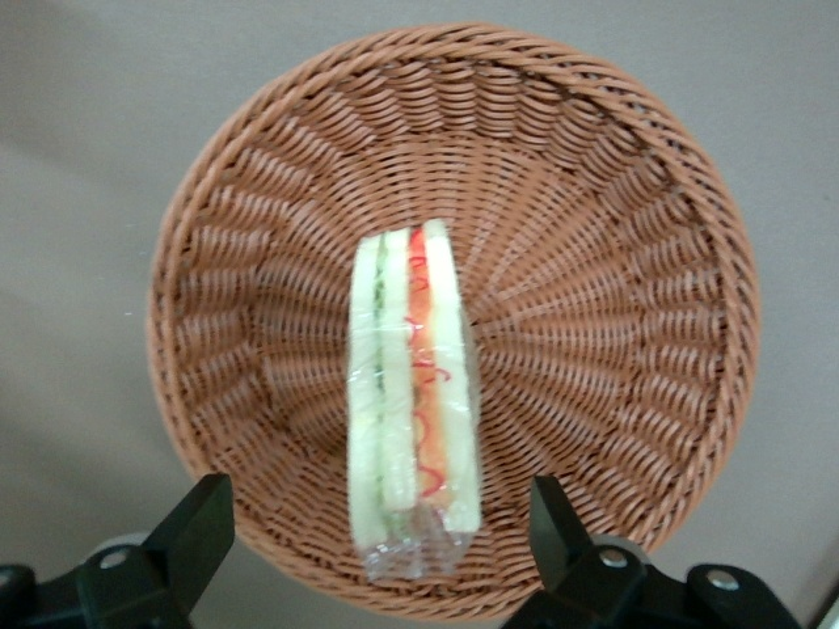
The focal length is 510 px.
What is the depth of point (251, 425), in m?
0.287
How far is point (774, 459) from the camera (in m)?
0.298
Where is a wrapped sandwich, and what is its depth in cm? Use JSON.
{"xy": [409, 395], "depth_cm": 20.3}
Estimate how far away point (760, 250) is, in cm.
27.8
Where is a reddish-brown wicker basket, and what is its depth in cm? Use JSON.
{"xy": [616, 262], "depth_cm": 27.2}
